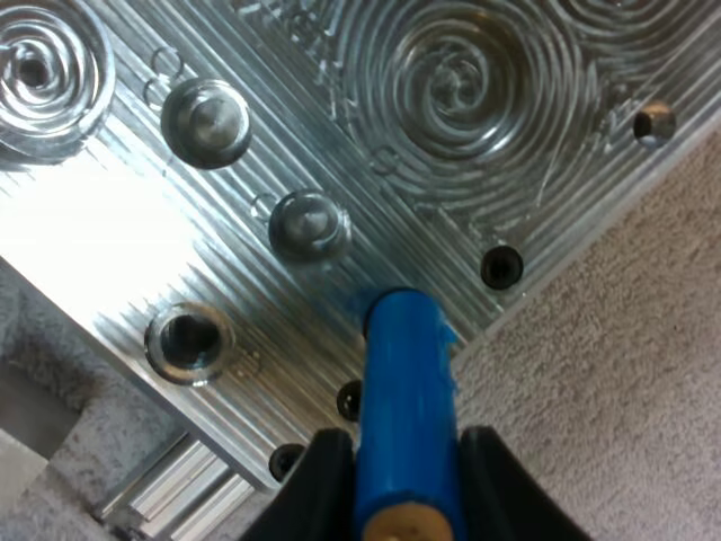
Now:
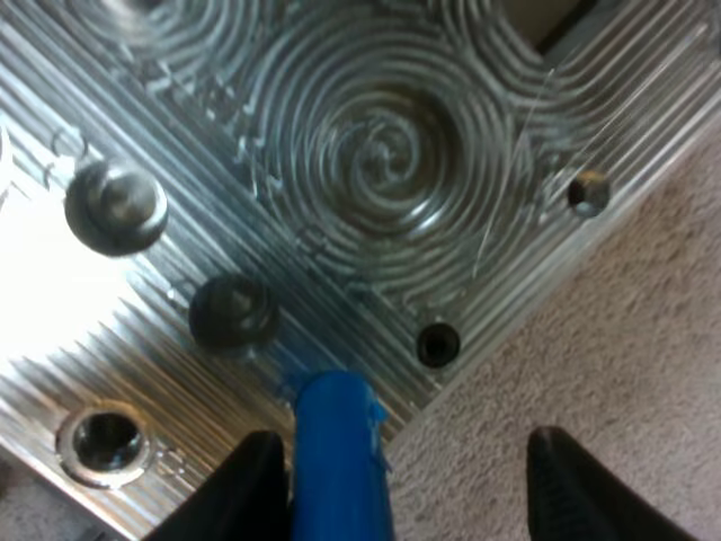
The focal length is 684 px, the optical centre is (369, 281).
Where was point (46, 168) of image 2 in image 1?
[146, 83]
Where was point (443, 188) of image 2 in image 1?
[511, 115]
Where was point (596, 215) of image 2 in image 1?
[662, 146]
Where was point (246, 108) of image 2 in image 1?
[326, 32]
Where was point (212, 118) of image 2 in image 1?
[295, 42]
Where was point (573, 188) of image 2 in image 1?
[639, 120]
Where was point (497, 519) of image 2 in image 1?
[550, 459]
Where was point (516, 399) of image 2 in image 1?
[574, 342]
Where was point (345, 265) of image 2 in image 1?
[415, 186]
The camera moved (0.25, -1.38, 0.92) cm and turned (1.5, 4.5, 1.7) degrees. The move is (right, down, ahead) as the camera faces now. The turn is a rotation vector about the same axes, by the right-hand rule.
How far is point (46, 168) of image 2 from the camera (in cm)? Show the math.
Same point in image 1: (146, 83)
Lens distortion: small
Without the rotation = (146, 83) rotated by (-1.5, -4.5, -1.7) degrees = (81, 104)
Parallax in y = 104 − 168 = -64 px
Pixels from centre = 104 − 281 = -177 px
Depth = (focal length × move down − pixels from centre × move ahead) ÷ parallax = (684 × (-1.38) − (-177) × 0.92) ÷ (-64) = (-943.92 − (-162.84)) ÷ (-64) = -781.08 ÷ (-64) = 12.2 cm
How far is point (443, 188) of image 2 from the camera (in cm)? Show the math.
Same point in image 1: (511, 115)
Lens distortion: small
Without the rotation = (511, 115) rotated by (-1.5, -4.5, -1.7) degrees = (450, 133)
Parallax in y = 133 − 188 = -55 px
Pixels from centre = 133 − 281 = -148 px
Depth = (focal length × move down − pixels from centre × move ahead) ÷ parallax = (684 × (-1.38) − (-148) × 0.92) ÷ (-55) = (-943.92 − (-136.16)) ÷ (-55) = -807.76 ÷ (-55) = 14.7 cm
